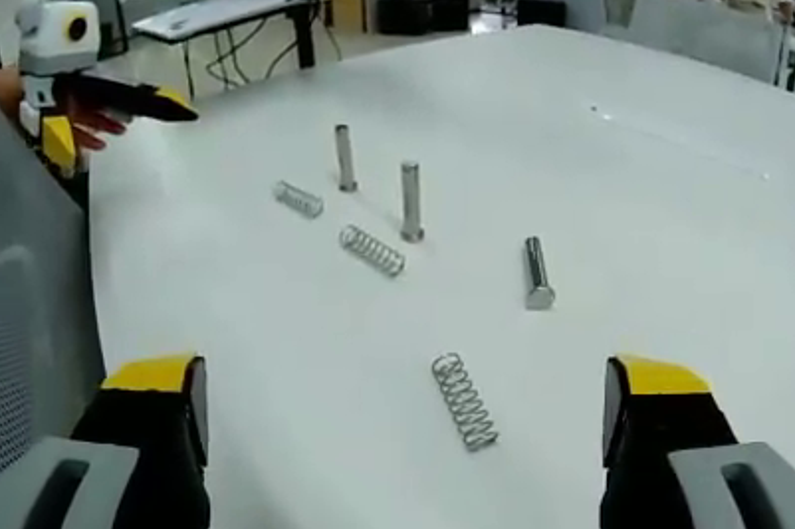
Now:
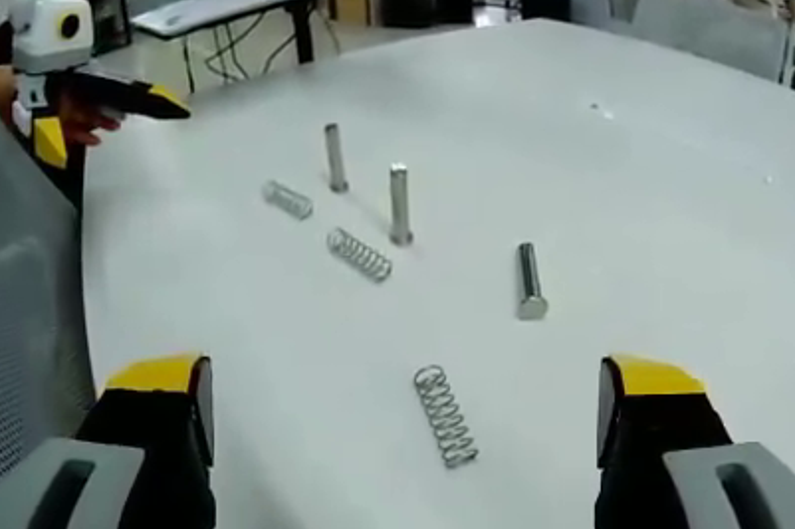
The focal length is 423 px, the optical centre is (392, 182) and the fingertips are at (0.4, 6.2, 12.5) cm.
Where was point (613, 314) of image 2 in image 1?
[616, 305]
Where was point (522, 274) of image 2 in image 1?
[529, 266]
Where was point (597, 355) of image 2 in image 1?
[603, 356]
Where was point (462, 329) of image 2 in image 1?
[475, 321]
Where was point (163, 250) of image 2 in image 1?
[173, 251]
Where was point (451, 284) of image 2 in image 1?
[461, 278]
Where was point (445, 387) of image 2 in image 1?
[462, 374]
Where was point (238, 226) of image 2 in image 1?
[248, 226]
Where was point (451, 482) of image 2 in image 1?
[463, 471]
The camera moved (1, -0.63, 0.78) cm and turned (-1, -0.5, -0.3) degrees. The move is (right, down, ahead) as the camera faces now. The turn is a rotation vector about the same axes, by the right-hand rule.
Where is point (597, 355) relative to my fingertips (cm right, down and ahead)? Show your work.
Same point in image 1: (603, 356)
Lens distortion: too large to triangulate
Depth by eye: about 19.5 cm
Right of the camera: about 11.1 cm
Down from the camera: about 9.4 cm
Offset = (right, down, depth) - fingertips = (11.1, 9.4, 19.5) - (0.4, 6.2, 12.5) = (10.7, 3.2, 7.0) cm
Between the fingers? no
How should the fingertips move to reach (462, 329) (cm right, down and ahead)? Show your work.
Same point in image 1: (475, 321)
Lens distortion: small
Corrected for the turn = (475, 321) rotated by (1, 0.5, 0.3) degrees = (478, 314)
Parallax in x = 478 - 462 = 16 px
Pixels from centre = 478 - 392 = 86 px
Depth = (focal length * move right - pixels from centre * move ahead) / parallax = (423 * 1 - 86 * 0.78) / 16 = (423 - 67.08) / 16 = 355.92 / 16 = 22.2 cm
Right of the camera: about 3.9 cm
Down from the camera: about 8.2 cm
Offset = (right, down, depth) - fingertips = (3.9, 8.2, 22.2) - (0.4, 6.2, 12.5) = (3.5, 2.0, 9.7) cm
Between the fingers? no
